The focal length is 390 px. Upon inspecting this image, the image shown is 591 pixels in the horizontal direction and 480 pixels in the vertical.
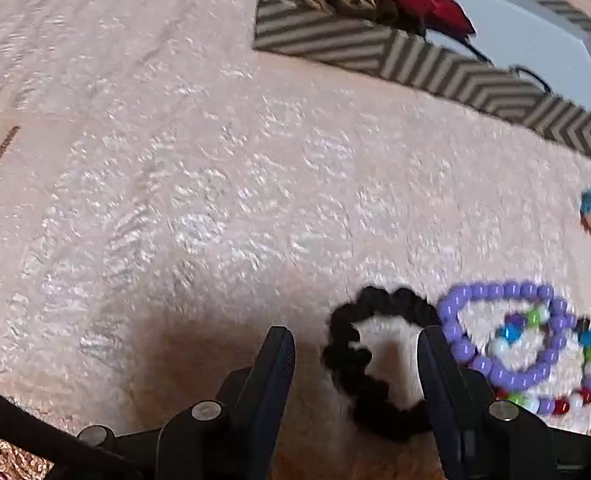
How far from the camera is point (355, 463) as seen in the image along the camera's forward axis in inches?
4.94

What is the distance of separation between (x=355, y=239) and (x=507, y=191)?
100 mm

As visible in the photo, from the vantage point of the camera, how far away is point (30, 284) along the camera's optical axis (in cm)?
14.2

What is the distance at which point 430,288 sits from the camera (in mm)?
163

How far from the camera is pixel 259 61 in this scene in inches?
8.51

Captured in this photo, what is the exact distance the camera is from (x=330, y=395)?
0.138 meters

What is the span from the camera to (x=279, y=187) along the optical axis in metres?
0.178

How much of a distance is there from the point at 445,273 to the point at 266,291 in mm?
81

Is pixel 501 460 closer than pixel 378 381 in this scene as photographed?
Yes

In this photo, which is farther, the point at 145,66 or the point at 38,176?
the point at 145,66

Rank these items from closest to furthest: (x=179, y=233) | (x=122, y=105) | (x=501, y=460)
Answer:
1. (x=501, y=460)
2. (x=179, y=233)
3. (x=122, y=105)

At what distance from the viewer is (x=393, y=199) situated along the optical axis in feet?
0.598

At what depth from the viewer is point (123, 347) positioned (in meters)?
0.137

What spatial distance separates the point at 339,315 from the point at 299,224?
0.142ft

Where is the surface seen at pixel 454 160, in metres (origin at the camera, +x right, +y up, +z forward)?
(0.087, 0.044, 0.200)

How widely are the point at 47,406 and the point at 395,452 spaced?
13.7 cm

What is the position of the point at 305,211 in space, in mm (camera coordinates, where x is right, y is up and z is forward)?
(4, 13, 173)

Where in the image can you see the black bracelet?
[357, 363]
